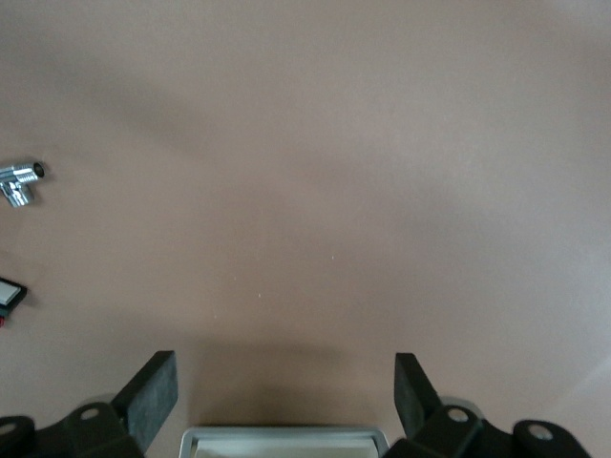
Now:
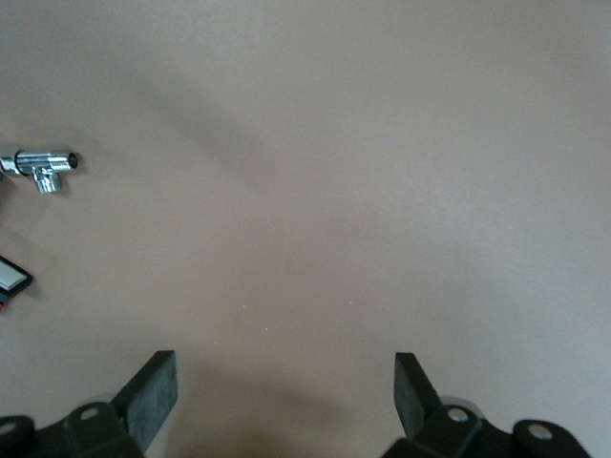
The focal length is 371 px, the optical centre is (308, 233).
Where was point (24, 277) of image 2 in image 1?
[18, 289]
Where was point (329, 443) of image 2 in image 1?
[336, 384]
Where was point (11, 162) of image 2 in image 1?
out of view
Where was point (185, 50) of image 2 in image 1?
[125, 39]
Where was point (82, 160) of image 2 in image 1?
[48, 168]
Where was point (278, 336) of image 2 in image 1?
[271, 299]
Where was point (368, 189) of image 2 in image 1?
[331, 149]
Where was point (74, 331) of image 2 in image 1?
[80, 330]
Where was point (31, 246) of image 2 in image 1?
[17, 259]
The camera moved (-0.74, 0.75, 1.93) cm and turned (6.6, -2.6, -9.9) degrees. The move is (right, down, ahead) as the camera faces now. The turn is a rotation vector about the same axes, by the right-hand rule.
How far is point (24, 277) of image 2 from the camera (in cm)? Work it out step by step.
Match in image 1: (18, 289)
Lens distortion: small
With the camera's turn undone = (18, 289) rotated by (-6.6, 2.6, 9.9) degrees = (31, 282)
Shift in x = 31 - 24 = 7 px, too small to triangulate
Depth ~ 37.3 cm
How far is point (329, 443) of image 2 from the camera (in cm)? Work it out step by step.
Match in image 1: (336, 384)
Lens distortion: small
With the camera's turn undone = (336, 384) rotated by (-6.6, 2.6, 9.9) degrees = (323, 441)
Shift in x = 323 - 329 = -6 px, too small to triangulate
Depth ~ 45.4 cm
